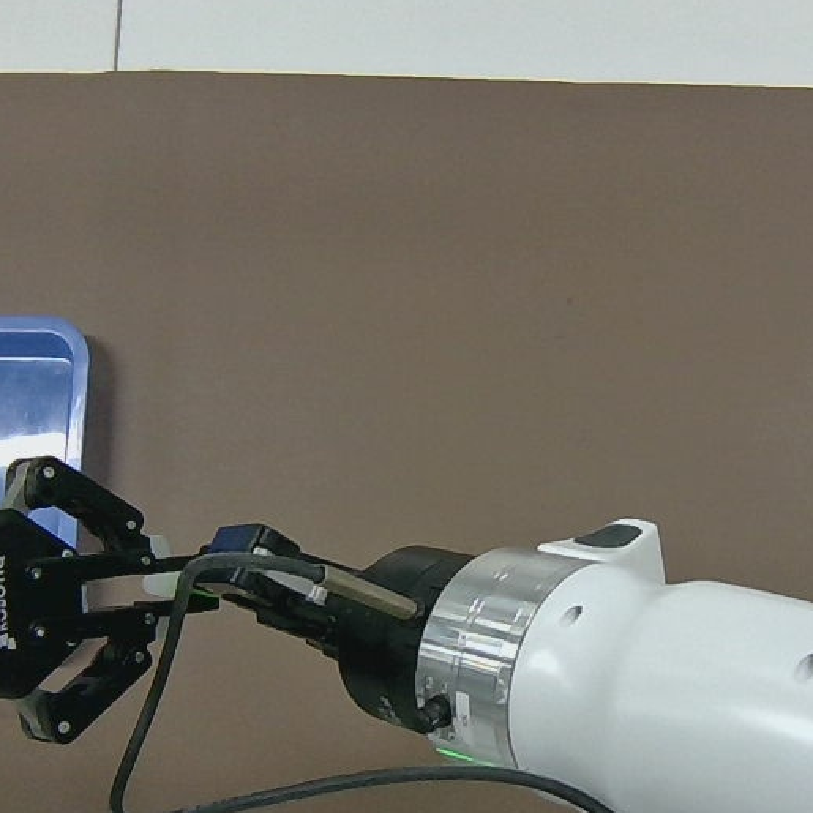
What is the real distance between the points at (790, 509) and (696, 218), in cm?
26.1
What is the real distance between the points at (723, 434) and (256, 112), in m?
0.483
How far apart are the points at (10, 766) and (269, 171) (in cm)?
52.7
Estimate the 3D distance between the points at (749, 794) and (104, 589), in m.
0.686
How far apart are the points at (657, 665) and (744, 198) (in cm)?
67.6
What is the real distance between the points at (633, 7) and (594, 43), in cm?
4.9
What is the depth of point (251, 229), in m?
0.913
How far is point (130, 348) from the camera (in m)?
0.892
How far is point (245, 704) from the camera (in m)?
0.854
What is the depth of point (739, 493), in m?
0.886
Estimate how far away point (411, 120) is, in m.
0.927
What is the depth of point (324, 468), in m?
0.884
